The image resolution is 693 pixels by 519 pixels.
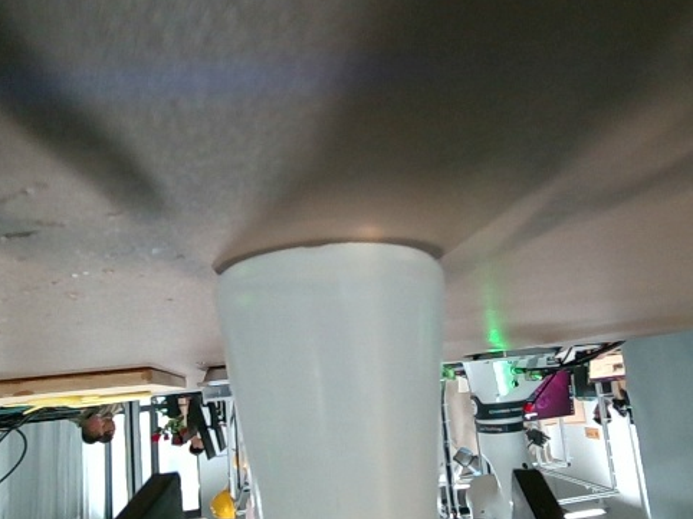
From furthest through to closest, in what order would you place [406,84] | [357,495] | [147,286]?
[147,286]
[357,495]
[406,84]

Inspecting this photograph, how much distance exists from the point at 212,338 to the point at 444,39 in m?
0.31

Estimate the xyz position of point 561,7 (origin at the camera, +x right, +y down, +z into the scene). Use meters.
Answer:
(0.023, -0.027, 0.059)

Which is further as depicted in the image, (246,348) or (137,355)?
(137,355)

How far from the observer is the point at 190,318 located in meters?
0.26

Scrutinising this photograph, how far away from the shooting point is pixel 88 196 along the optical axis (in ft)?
0.33

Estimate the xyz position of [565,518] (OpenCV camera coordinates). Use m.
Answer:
(0.048, 0.057, 0.116)

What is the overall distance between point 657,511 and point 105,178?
237.2cm

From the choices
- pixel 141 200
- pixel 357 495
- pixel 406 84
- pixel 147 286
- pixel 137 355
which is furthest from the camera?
pixel 137 355

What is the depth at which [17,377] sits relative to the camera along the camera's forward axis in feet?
1.71

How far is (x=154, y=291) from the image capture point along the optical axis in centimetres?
19.0

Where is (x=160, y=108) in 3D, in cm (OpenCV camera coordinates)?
(-2.4, -1.9, 7.3)

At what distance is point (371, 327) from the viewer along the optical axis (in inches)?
5.84

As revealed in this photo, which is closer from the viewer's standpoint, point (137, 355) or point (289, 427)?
point (289, 427)

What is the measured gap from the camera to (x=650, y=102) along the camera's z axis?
8.1 centimetres

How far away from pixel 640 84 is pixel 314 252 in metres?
0.09

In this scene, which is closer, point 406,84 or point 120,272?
point 406,84

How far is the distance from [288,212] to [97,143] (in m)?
0.04

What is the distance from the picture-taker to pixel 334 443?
0.482 feet

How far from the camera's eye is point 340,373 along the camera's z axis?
5.76 inches

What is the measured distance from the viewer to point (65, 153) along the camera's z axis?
84 millimetres

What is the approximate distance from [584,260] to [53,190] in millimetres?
180

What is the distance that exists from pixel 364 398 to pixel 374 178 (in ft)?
0.22
